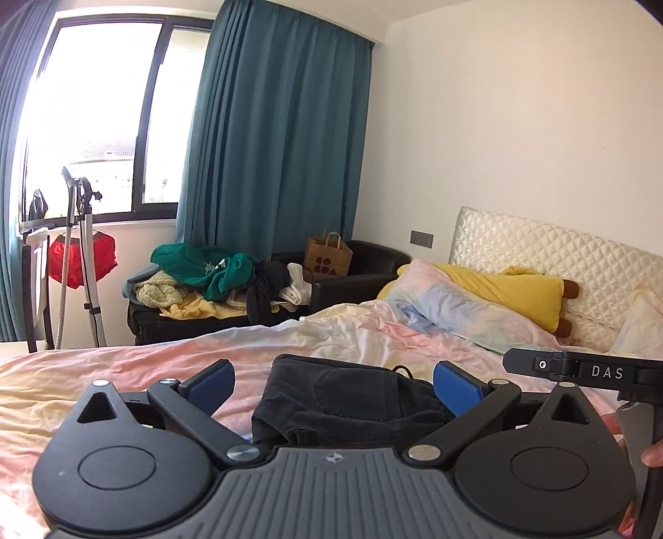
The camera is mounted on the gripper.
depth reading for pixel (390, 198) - 206 cm
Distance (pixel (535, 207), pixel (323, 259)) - 132 cm
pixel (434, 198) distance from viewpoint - 175 cm
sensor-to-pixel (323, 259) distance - 201 cm
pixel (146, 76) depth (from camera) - 135 cm
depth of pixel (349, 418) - 52 cm
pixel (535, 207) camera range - 123 cm
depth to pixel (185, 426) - 7 cm
